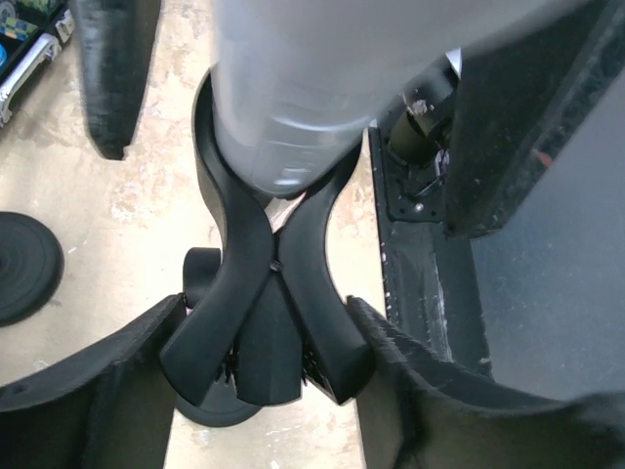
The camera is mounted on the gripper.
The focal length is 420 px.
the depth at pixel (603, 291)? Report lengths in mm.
534
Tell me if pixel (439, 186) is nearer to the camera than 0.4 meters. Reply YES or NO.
NO.
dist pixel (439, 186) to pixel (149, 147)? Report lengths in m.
0.345
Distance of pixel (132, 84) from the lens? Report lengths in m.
0.075
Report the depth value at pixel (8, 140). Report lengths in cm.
41.9
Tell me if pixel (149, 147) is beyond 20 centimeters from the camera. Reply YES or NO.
YES.
